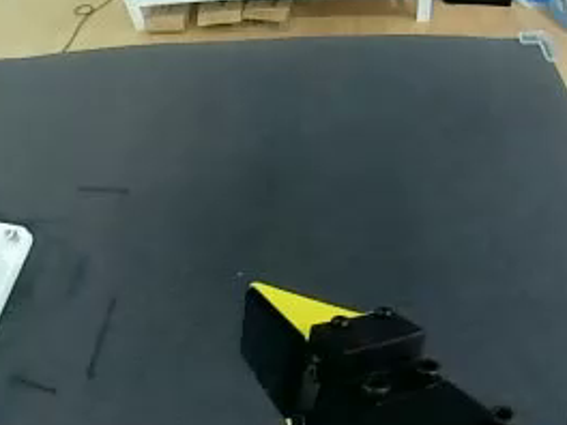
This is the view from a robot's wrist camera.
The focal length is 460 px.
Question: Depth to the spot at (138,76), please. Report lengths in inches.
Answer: The camera is 16.1 inches from the spot at (138,76).

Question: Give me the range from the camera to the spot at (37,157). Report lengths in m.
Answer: I'd estimate 0.361 metres.

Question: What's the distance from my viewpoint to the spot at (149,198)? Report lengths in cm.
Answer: 33.3 centimetres.

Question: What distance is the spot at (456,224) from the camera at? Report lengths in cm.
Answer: It's 30.8 centimetres away.

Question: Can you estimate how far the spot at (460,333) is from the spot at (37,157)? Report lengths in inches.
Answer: Best guess: 14.6 inches.

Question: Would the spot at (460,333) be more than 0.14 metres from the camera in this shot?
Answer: yes

